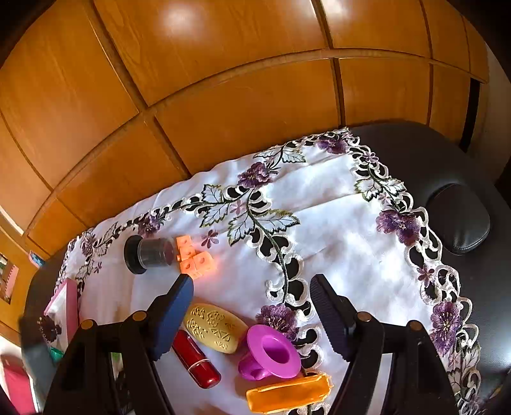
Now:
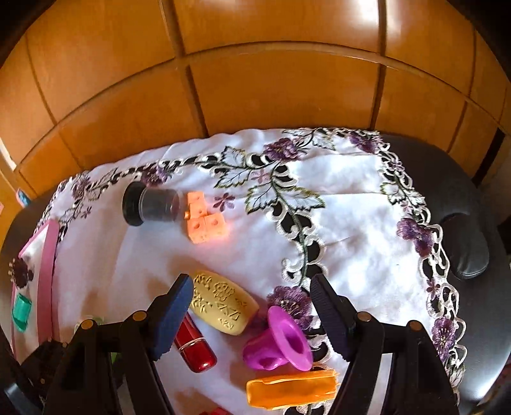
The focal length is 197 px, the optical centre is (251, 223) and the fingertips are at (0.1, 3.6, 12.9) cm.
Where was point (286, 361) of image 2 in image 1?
[269, 372]
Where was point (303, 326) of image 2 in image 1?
[291, 337]
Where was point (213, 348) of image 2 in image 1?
[216, 367]
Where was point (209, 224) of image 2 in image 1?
[198, 263]
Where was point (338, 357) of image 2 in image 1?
[331, 360]
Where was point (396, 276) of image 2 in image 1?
[381, 274]
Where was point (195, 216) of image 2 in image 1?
[185, 258]
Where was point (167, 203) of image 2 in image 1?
[160, 251]
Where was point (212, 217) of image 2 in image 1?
[200, 256]
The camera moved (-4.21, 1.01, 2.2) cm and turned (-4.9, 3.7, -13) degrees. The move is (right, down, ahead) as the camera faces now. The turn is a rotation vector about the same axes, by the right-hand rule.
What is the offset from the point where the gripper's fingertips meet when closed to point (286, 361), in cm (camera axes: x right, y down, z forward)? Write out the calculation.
Same point in image 1: (269, 372)
Lens distortion: too large to triangulate
Depth ~ 11.2 cm
Right of the camera ~ 2.5 cm
Down from the camera ~ 9.8 cm
From the fingertips = (right, down, depth) - fingertips = (2.5, 9.8, 11.2) - (0.1, 3.6, 12.9) = (2.4, 6.2, -1.7) cm
Between the fingers? no
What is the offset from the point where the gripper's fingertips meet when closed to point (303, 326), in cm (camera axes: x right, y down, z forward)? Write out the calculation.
Same point in image 1: (291, 337)
Lens distortion: too large to triangulate
Depth ~ 15.1 cm
Right of the camera ~ 4.6 cm
Down from the camera ~ 9.0 cm
From the fingertips = (right, down, depth) - fingertips = (4.6, 9.0, 15.1) - (0.1, 3.6, 12.9) = (4.5, 5.4, 2.2) cm
Between the fingers? no
